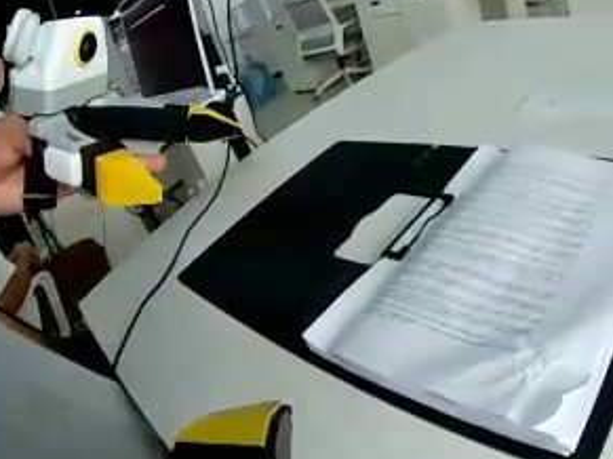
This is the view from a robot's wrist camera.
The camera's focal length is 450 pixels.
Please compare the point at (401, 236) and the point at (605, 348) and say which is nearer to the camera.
The point at (605, 348) is the nearer one.
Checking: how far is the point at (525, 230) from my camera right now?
Approximately 327 mm.
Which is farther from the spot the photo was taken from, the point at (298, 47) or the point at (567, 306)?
The more distant is the point at (298, 47).
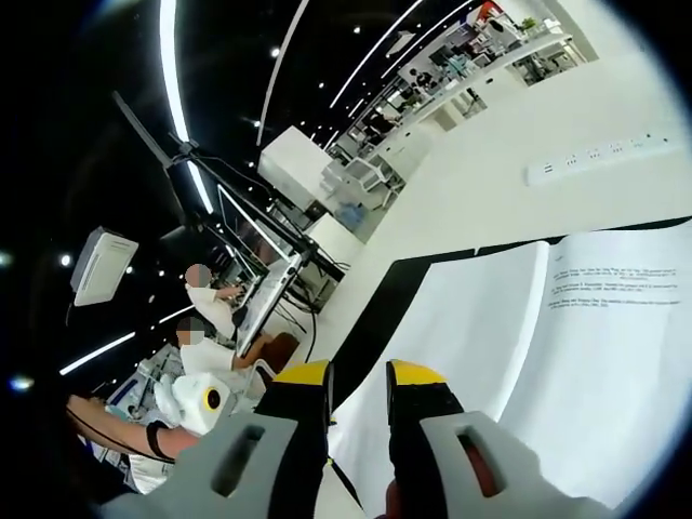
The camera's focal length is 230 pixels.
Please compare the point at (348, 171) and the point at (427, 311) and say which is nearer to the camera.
The point at (427, 311) is the nearer one.
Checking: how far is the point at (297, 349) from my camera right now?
Approximately 511 mm.
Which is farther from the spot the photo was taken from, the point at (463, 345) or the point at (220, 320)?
The more distant is the point at (220, 320).
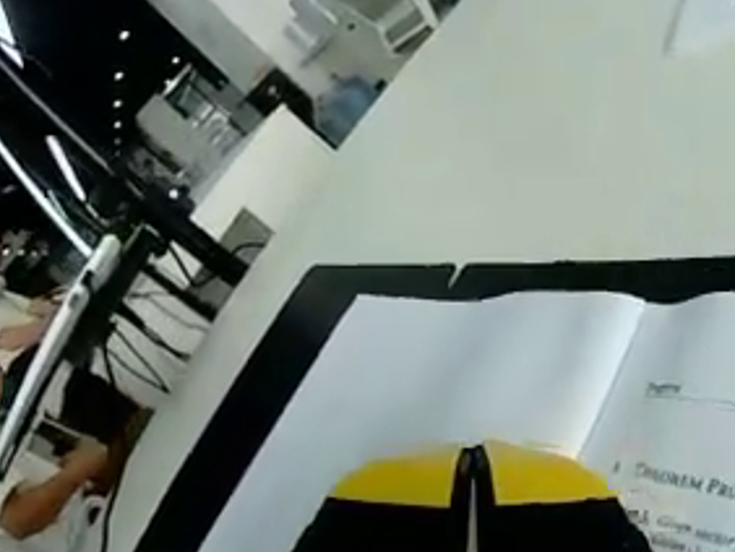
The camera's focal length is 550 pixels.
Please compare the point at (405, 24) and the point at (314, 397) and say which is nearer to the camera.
The point at (314, 397) is the nearer one.
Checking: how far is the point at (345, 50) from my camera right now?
Approximately 3596 mm.
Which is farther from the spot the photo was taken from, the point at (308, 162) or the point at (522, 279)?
The more distant is the point at (308, 162).
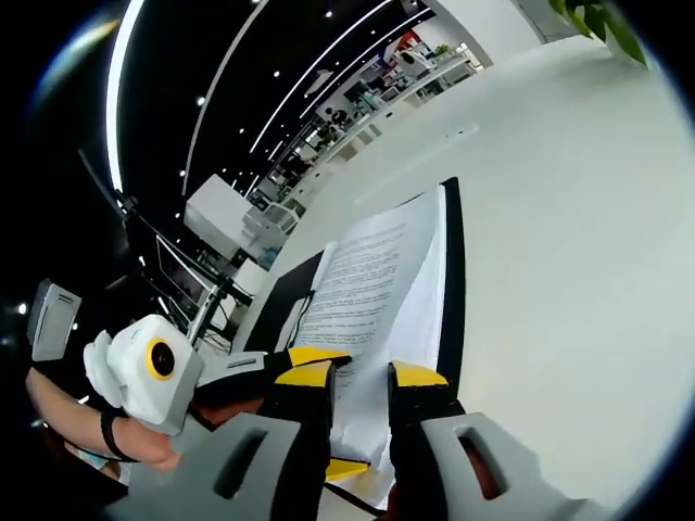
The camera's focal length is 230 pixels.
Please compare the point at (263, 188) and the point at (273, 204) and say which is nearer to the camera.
The point at (273, 204) is the nearer one.
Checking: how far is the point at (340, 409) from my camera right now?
Approximately 141 mm.
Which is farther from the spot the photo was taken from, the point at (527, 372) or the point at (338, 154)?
The more distant is the point at (338, 154).
